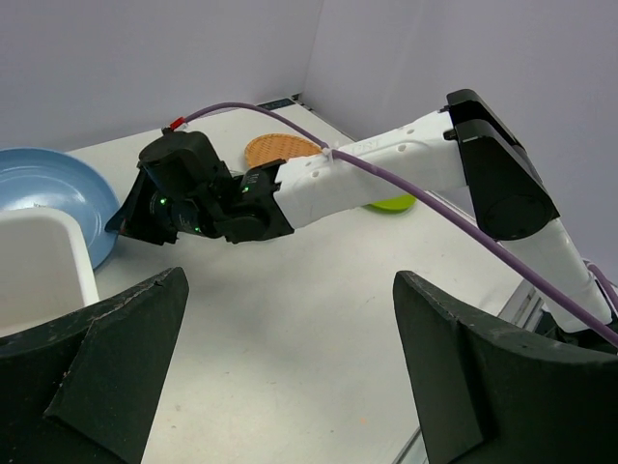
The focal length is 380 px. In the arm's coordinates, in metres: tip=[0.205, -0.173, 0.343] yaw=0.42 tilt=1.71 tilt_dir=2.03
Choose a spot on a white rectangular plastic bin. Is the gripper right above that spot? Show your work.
White rectangular plastic bin: at (45, 270)
Where the gripper would land: below the image
Offset right in the image ≈ -0.215 m
Offset up in the image ≈ 0.158 m
Image right, in the arm's axes = (cos(yaw), sin(yaw)) = (cos(0.42), sin(0.42)) = (0.913, 0.408)
Image up, in the arm's axes = (-sin(yaw), cos(yaw)) = (-0.408, 0.913)
Move = offset right × image right + offset up × image up = -0.215 × (0.913, 0.408) + 0.158 × (-0.408, 0.913) = (-0.261, 0.057) m
Goal = tip + move = (0.205, -0.173) + (-0.261, 0.057) = (-0.056, -0.116) m
Distance to move = √((-0.261)² + 0.057²) = 0.267 m
Lined up (within 0.02 m)? 0.267 ≥ 0.02, so no
